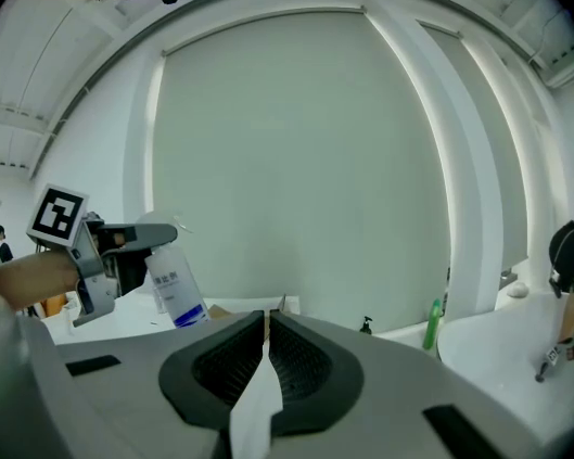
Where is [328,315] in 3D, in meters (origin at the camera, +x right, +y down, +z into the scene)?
(0.196, 0.396, 0.710)

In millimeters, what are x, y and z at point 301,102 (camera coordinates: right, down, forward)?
(78, -593, 652)

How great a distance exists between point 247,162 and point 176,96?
2.321 feet

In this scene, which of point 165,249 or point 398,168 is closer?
point 165,249

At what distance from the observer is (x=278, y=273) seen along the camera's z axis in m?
0.71

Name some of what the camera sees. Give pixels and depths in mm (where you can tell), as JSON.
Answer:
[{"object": "bottle", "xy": [171, 285], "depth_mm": 192}, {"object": "thin white wipe", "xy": [253, 424]}]

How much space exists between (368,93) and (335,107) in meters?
0.20

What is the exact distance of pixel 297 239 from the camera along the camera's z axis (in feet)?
2.27

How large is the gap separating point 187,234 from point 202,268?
0.611 feet

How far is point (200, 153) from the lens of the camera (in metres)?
0.70

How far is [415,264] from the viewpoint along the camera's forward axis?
0.67 meters

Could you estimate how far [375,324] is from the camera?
2.310ft

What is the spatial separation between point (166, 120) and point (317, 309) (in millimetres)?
1314

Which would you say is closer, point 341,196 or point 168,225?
point 168,225

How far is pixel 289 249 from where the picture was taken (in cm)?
69.8

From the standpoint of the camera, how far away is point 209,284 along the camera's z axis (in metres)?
0.73

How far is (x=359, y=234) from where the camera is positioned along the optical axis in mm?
677
